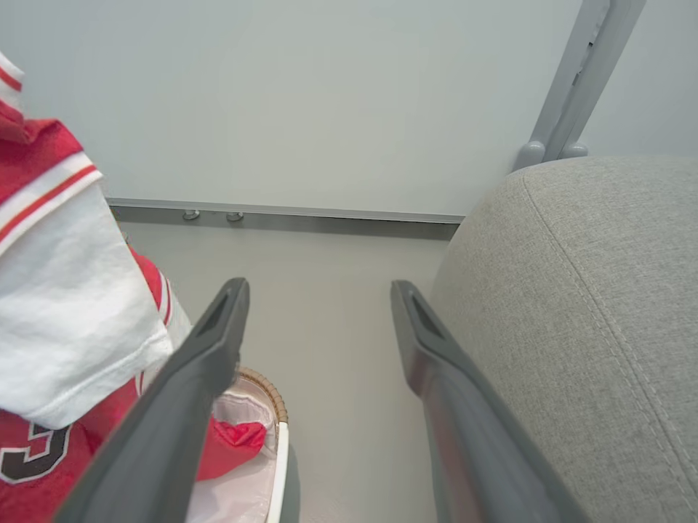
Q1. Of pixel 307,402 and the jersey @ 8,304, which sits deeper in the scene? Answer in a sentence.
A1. Pixel 307,402 lies farther out.

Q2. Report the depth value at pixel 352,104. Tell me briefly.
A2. Depth: 0.578 metres.

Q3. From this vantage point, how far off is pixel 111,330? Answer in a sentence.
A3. It's 0.168 metres away.

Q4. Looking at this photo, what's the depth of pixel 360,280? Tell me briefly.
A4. Maybe 0.690 metres.

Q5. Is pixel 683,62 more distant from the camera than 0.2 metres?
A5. Yes

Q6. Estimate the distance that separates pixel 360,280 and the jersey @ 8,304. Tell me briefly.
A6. 0.576 metres or so.

